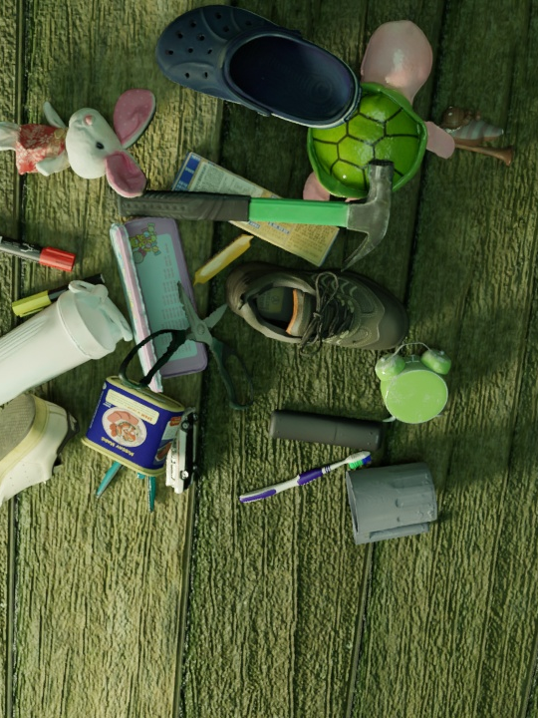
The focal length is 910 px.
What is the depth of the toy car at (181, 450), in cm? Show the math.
Opposite edges: (185, 411), (181, 494)
Physical size ≈ 11.1 cm
Size in the image = sqrt((185 - 181)^2 + (494 - 411)^2) = 83 px
Distance from the camera = focal length * physical size / size in the image = 910 * 11.1 / 83 = 121.7 cm
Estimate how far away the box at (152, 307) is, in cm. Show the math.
Opposite edges: (140, 218), (178, 376)
Physical size ≈ 20.3 cm
Size in the image = sqrt((178 - 140)^2 + (376 - 218)^2) = 163 px
Distance from the camera = focal length * physical size / size in the image = 910 * 20.3 / 163 = 113.3 cm
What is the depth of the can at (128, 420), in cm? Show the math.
Opposite edges: (95, 407), (175, 438)
Physical size ≈ 11.1 cm
Size in the image = sqrt((175 - 95)^2 + (438 - 407)^2) = 86 px
Distance from the camera = focal length * physical size / size in the image = 910 * 11.1 / 86 = 117.5 cm
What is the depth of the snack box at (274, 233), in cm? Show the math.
Opposite edges: (178, 170), (331, 248)
Physical size ≈ 21.0 cm
Size in the image = sqrt((331 - 178)^2 + (248 - 170)^2) = 172 px
Distance from the camera = focal length * physical size / size in the image = 910 * 21.0 / 172 = 111.1 cm
